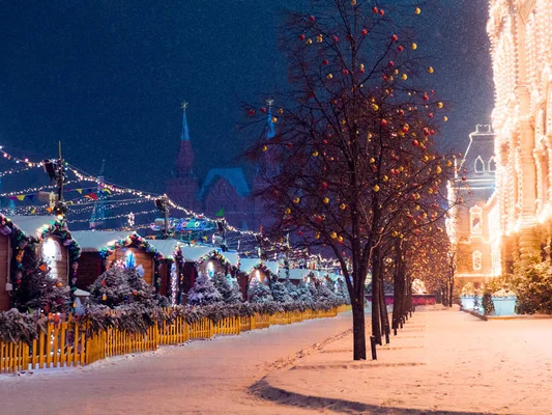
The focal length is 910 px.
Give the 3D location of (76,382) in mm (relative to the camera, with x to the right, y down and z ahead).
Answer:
(-3978, 3473, 18192)

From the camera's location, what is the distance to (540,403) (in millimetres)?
11955

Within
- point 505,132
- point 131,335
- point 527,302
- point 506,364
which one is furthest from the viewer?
point 505,132

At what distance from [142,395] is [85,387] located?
2014 millimetres

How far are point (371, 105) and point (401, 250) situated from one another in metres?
17.6

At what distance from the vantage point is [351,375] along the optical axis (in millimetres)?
16676

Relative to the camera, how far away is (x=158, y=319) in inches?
1168

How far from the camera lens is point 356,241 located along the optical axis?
20.7 metres

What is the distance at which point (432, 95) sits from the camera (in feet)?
92.3

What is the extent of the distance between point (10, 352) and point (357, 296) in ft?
25.4

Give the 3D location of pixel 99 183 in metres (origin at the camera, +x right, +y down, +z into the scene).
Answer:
(-7.05, -0.97, 36.61)

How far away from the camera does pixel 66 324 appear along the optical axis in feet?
71.3

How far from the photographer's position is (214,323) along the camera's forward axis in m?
38.0

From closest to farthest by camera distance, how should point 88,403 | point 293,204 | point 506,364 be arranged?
point 88,403 < point 506,364 < point 293,204

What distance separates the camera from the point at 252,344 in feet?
103

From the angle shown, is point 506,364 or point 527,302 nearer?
point 506,364

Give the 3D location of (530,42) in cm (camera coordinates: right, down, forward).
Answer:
(1554, -1008, 5586)

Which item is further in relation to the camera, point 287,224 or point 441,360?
point 287,224

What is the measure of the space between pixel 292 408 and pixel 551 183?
3706cm

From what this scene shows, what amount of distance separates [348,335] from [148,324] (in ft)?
36.3

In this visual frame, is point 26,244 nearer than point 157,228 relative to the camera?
Yes

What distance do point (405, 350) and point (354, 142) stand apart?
17.7 feet

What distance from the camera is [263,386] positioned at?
53.5ft
